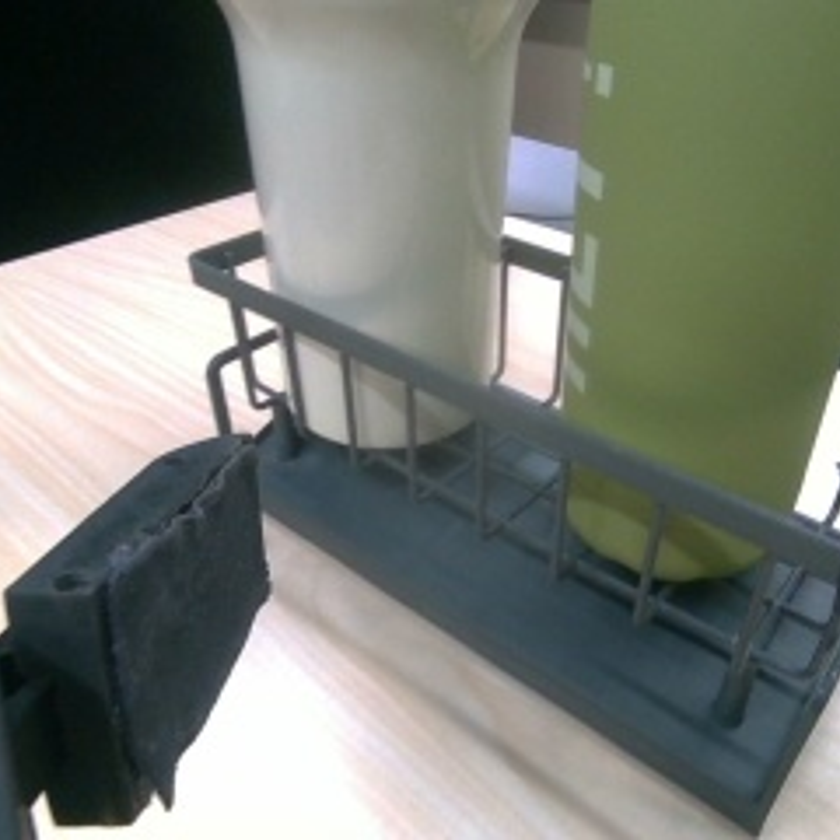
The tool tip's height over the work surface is fourteen centimetres.
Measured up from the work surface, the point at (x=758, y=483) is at nine centimetres.
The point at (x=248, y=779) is zero centimetres above the work surface.
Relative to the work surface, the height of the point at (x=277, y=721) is zero centimetres.
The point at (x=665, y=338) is thirteen centimetres above the work surface.
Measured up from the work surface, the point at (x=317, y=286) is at eleven centimetres.
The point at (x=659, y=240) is fifteen centimetres above the work surface.
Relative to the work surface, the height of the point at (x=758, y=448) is ten centimetres.
